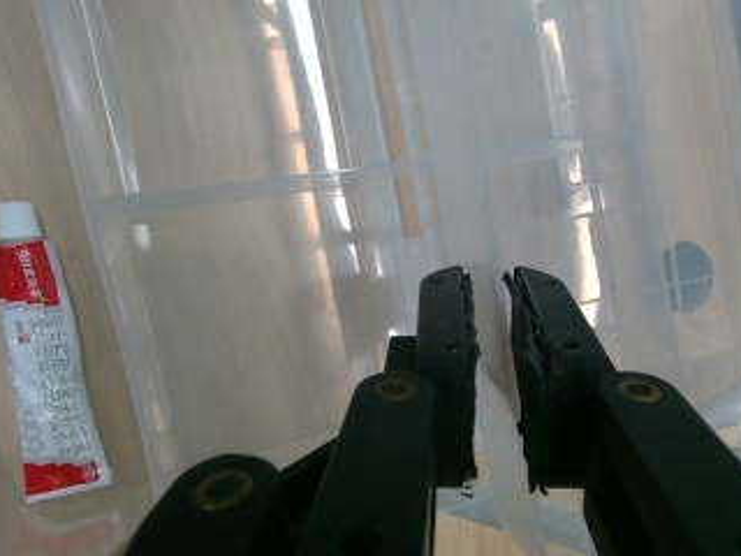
**Question:** What size is the red-and-white tube at 63,457 along its longest edge? [cm]
**Answer:** 13.0

